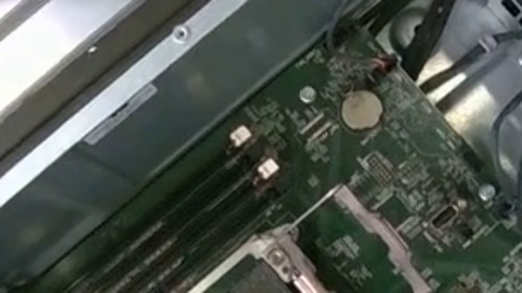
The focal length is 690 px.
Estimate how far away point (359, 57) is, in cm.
34.1
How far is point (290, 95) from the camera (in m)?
0.342
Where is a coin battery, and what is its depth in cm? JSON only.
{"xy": [364, 105], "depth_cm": 33.4}
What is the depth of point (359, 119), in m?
0.334
